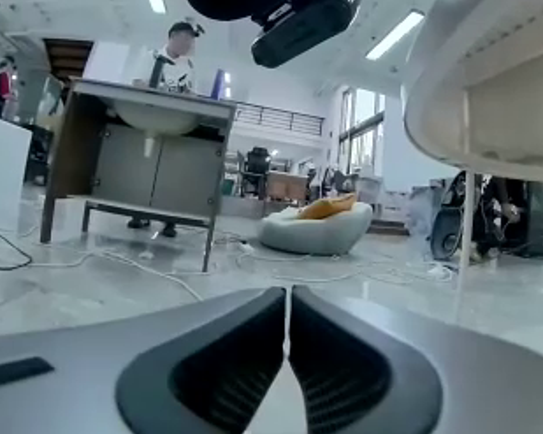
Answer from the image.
Which has the larger depth value, the spot at (204, 297) or the spot at (412, 262)? The spot at (412, 262)
How far is the spot at (139, 30) from where the picture was taken? 3.57 m
What's farther from the viewpoint: the spot at (438, 169) or the beanbag? The spot at (438, 169)
